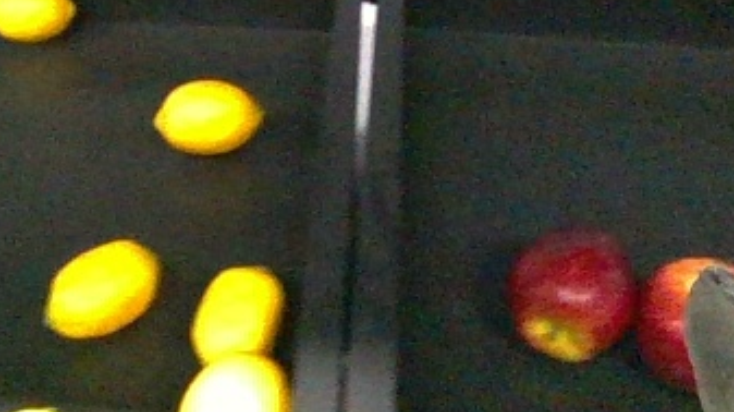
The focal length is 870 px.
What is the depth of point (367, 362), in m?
0.494
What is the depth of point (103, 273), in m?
0.604
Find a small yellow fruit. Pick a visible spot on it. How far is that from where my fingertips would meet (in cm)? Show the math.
Where the fingertips would meet: at (326, 292), depth: about 10.0 cm
Small yellow fruit: at (105, 288), depth: about 59.5 cm
Ahead = object depth - fingertip depth = 59.5 - 10.0 = 49.5 cm
Right of the fingertips: about -11.2 cm
Down from the fingertips: about 10.8 cm
Total distance = sqrt(ahead^2 + right^2 + down^2) = sqrt(49.5^2 + (-11.2)^2 + 10.8^2) = 51.9 cm
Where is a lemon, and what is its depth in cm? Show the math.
Location: (210, 118)
Opposite edges: (155, 116), (262, 116)
Apparent size = 262 - 155 = 107 px
Actual size: about 9.5 cm
Distance = focal length * actual size / apparent size = 870 * 9.5 / 107 = 77.2 cm
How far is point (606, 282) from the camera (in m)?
0.551
